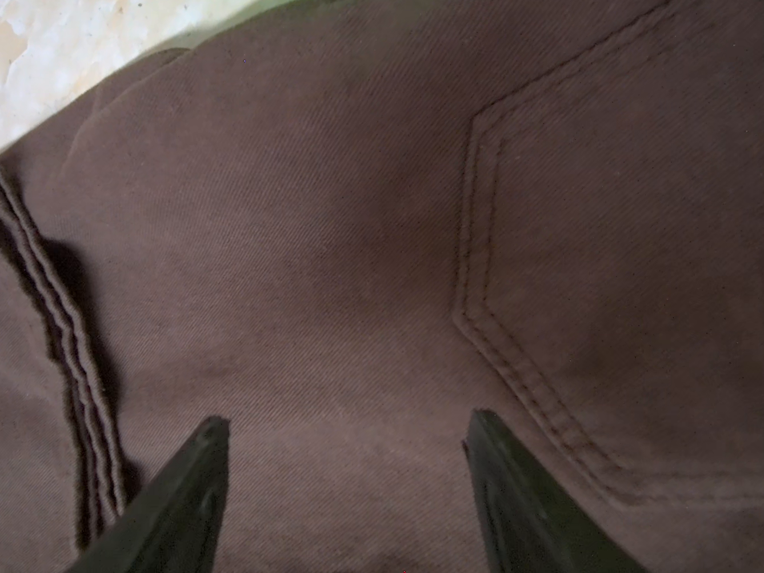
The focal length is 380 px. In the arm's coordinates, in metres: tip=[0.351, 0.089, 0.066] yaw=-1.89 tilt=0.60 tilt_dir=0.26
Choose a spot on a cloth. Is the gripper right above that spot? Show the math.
Cloth: pixel (297, 247)
Where the gripper would land: (390, 386)
Gap right in the picture ~ -0.032 m
Gap up in the picture ~ 0.045 m
Picture right, in the arm's axes = (cos(yaw), sin(yaw)) = (cos(-1.89), sin(-1.89)) = (-0.314, -0.949)
Picture up, in the arm's axes = (-sin(yaw), cos(yaw)) = (0.949, -0.314)
Move = gap right * picture right + gap up * picture up = -0.032 * (-0.314, -0.949) + 0.045 * (0.949, -0.314) = (0.053, 0.016) m
Goal = tip + move = (0.351, 0.089) + (0.053, 0.016) = (0.404, 0.105) m
Length of the move = sqrt(0.053**2 + 0.016**2) = 0.055 m
Lined up (within 0.02 m)? 0.055 >= 0.02, so no
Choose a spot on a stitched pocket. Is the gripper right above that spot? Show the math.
Stitched pocket: pixel (476, 247)
Where the gripper would land: (390, 386)
Gap right in the picture ~ 0.030 m
Gap up in the picture ~ 0.047 m
Picture right, in the arm's axes = (cos(yaw), sin(yaw)) = (cos(-1.89), sin(-1.89)) = (-0.314, -0.949)
Picture up, in the arm's axes = (-sin(yaw), cos(yaw)) = (0.949, -0.314)
Move = gap right * picture right + gap up * picture up = 0.030 * (-0.314, -0.949) + 0.047 * (0.949, -0.314) = (0.035, -0.043) m
Goal = tip + move = (0.351, 0.089) + (0.035, -0.043) = (0.386, 0.046) m
Length of the move = sqrt(0.035**2 + (-0.043)**2) = 0.055 m
Lined up (within 0.02 m)? 0.055 >= 0.02, so no
